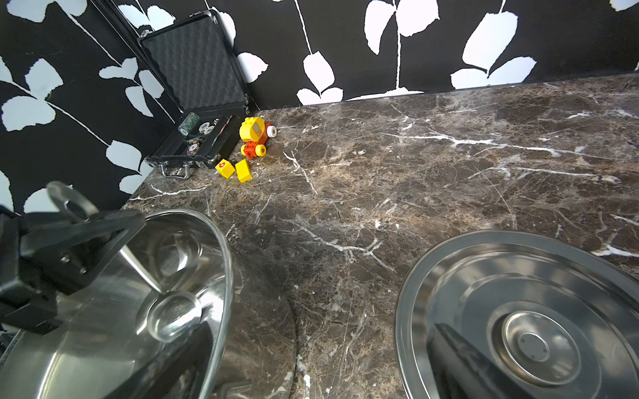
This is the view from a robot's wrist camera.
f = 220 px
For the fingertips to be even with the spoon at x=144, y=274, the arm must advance 15 cm.
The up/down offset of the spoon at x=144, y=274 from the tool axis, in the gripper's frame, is 11 cm down.
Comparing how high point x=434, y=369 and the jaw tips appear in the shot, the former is lower.
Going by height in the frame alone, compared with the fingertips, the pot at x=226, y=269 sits higher.
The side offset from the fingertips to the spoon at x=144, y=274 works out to 22 cm to the left.
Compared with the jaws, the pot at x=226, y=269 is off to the left.
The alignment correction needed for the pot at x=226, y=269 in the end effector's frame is 7 cm to the left and 4 cm down.
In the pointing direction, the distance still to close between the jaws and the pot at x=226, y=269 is 8 cm.
